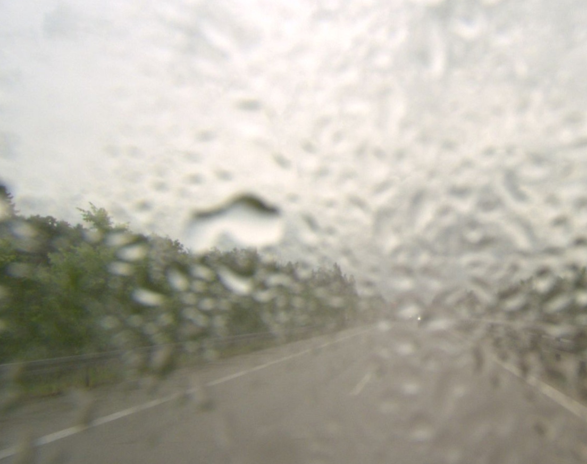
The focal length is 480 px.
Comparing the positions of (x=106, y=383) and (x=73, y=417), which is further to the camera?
(x=106, y=383)

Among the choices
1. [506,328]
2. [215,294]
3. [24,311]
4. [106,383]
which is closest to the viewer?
[106,383]

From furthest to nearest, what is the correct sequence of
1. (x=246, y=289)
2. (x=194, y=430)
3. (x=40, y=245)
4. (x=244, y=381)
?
(x=40, y=245), (x=246, y=289), (x=244, y=381), (x=194, y=430)

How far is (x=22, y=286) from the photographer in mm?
15817

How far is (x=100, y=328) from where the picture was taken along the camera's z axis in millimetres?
18514

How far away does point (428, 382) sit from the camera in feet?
32.0

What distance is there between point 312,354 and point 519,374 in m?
10.4

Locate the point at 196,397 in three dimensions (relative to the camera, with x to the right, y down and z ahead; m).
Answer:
(-1.93, 3.48, 10.55)

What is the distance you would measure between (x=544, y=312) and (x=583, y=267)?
19461 mm

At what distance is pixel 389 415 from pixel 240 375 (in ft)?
24.5

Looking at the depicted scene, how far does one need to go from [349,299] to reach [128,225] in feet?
193

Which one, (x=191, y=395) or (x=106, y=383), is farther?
(x=106, y=383)

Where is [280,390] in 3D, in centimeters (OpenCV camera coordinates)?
(-25, 346, 1060)

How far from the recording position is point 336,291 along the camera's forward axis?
6235 centimetres

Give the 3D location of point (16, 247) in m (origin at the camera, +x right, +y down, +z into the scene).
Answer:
(-7.18, 0.62, 15.80)

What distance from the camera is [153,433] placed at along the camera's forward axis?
747cm

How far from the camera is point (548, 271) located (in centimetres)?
6332

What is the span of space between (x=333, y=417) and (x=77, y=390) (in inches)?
337

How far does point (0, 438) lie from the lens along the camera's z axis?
8.14 m

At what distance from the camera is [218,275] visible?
99.8ft

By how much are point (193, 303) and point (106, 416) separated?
53.2 ft

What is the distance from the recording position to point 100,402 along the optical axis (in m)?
10.9

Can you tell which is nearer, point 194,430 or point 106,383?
point 194,430
